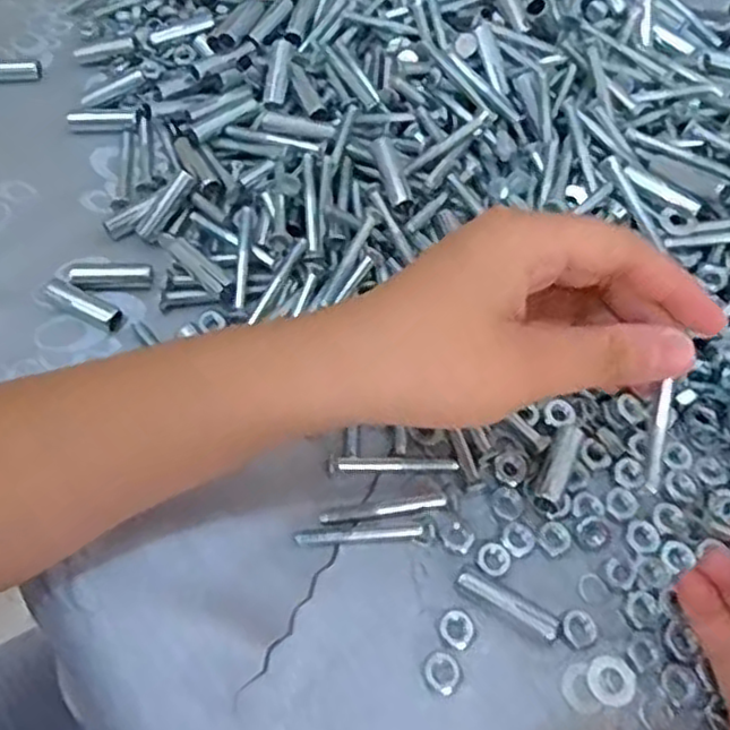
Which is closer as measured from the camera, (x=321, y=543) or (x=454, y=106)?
(x=321, y=543)

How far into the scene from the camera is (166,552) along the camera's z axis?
31.9cm

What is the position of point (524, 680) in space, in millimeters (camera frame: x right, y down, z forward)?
(57, 113, 311)

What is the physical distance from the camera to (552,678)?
0.313 metres

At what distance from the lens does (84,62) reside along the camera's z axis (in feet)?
1.422

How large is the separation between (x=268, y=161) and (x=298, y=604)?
0.216 m

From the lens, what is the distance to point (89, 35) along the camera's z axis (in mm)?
444

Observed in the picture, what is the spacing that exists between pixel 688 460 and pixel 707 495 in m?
0.015

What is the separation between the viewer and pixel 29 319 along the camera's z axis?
1.177ft

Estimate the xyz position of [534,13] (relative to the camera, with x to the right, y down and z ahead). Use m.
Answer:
(0.092, -0.192, 0.414)

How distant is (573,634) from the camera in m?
0.320

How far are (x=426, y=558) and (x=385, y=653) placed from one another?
0.128 feet

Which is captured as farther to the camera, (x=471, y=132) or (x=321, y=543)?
(x=471, y=132)

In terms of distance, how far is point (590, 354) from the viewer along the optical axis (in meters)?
0.255

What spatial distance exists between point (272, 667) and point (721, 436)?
0.211 meters

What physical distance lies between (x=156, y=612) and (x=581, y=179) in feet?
0.945

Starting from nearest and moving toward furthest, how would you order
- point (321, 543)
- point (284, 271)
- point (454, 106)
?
1. point (321, 543)
2. point (284, 271)
3. point (454, 106)

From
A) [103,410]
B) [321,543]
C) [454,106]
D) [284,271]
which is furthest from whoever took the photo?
[454,106]

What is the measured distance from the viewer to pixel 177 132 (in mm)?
406

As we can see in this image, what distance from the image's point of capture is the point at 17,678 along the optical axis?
1.513 feet

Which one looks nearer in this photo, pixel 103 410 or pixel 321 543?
pixel 103 410

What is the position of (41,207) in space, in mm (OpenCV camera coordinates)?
(-169, -82, 386)

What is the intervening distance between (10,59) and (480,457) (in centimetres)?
34.9
